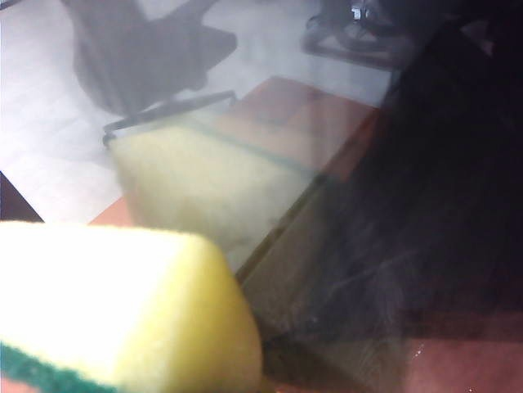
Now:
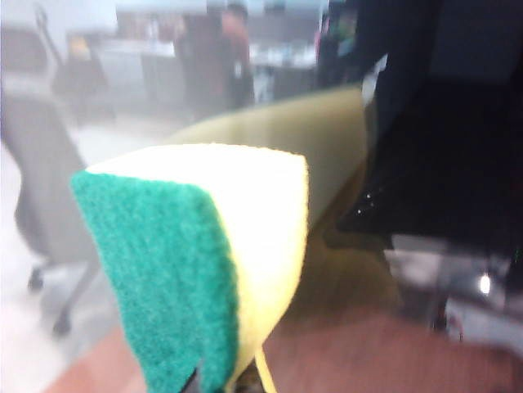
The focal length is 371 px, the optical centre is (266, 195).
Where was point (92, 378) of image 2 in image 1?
[132, 191]
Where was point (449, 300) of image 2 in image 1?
out of view
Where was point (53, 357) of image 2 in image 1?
[88, 169]
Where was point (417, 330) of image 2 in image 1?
out of view
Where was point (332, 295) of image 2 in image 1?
[438, 98]
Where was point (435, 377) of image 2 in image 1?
out of view
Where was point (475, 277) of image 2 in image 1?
out of view
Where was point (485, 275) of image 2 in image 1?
out of view
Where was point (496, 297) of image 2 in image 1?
out of view
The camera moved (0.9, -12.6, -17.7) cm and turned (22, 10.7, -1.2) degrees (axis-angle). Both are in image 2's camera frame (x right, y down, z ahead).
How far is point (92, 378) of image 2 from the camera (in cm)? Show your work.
In image 1: (132, 191)
Lens distortion: small
Corrected for the turn = (132, 191) rotated by (-22, -10.7, 1.2) degrees = (30, 344)
Parallax in x = 30 - 92 = -62 px
Pixels from centre = 30 - 266 = -236 px
Depth = (focal length · move right - pixels from centre · move ahead) / parallax = (371 · 0.9 - (-236) · (-17.7)) / (-62) = (333.9 - 4177.2) / (-62) = -3843.3 / (-62) = 62.0 cm
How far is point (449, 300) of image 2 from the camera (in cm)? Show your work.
In image 1: out of view, so can't triangulate
Estimated depth ≈ 78.1 cm
